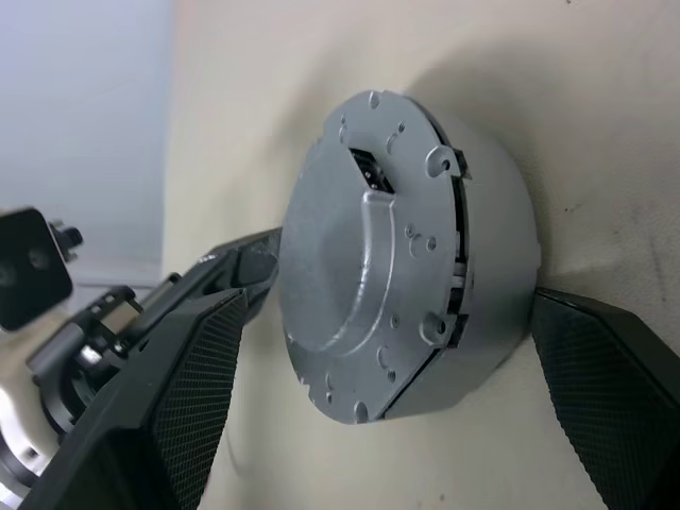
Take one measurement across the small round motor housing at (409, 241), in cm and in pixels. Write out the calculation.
Real size ~ 7.5 cm
Edge pixels: (409, 99), (409, 414)
Size in the image = 414 - 99 = 315 px
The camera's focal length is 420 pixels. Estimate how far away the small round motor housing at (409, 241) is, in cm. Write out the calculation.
Depth = focal length * real size / size in the image = 420 * 7.5 / 315 = 10.0 cm
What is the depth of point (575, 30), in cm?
9.8
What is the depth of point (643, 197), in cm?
8.4
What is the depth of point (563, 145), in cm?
9.7
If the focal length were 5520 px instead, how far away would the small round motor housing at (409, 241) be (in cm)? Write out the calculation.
Depth = focal length * real size / size in the image = 5520 * 7.5 / 315 = 131.4 cm
